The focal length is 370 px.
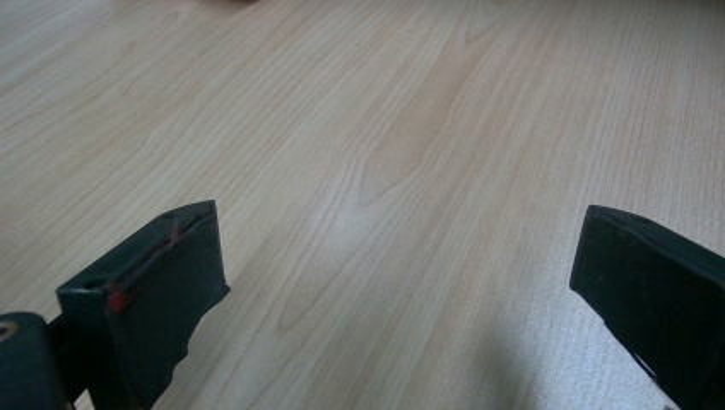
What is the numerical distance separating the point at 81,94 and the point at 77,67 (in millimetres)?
38

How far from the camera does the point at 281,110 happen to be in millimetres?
202

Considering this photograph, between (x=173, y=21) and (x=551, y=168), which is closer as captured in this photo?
(x=551, y=168)

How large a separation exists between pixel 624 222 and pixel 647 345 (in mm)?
24

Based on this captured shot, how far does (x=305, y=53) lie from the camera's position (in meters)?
0.231

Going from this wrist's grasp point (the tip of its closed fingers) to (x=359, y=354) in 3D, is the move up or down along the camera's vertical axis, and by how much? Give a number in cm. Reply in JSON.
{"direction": "down", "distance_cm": 4.2}

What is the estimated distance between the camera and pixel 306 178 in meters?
0.171

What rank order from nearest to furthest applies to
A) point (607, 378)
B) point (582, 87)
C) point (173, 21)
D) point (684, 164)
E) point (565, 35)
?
point (607, 378) < point (684, 164) < point (582, 87) < point (565, 35) < point (173, 21)

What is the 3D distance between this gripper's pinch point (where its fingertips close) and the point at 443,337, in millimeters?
42

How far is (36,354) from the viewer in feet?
0.169

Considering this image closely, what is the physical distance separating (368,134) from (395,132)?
1.3 centimetres

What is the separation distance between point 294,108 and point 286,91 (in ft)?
0.055

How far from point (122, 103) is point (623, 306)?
262mm

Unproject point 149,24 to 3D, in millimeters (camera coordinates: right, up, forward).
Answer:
(-162, 138, 280)

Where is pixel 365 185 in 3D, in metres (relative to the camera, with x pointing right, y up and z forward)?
(0.001, 0.009, 0.164)

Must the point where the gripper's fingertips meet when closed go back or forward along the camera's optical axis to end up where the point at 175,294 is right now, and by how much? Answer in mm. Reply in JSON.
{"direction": "back", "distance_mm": 41}

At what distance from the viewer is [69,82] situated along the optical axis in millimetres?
246

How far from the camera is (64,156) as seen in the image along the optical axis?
20.1cm

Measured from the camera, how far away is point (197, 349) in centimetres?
13.0

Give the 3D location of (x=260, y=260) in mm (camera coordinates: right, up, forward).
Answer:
(-41, -22, 148)

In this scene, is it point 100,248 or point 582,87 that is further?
point 582,87

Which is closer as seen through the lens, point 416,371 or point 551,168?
point 416,371

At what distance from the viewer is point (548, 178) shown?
155 millimetres

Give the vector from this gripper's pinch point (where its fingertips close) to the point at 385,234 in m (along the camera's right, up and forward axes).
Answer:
(0.000, -0.004, 0.035)

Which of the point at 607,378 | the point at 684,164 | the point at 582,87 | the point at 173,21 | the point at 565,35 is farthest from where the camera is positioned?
the point at 173,21

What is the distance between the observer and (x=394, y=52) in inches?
8.67

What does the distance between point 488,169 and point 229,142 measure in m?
0.128
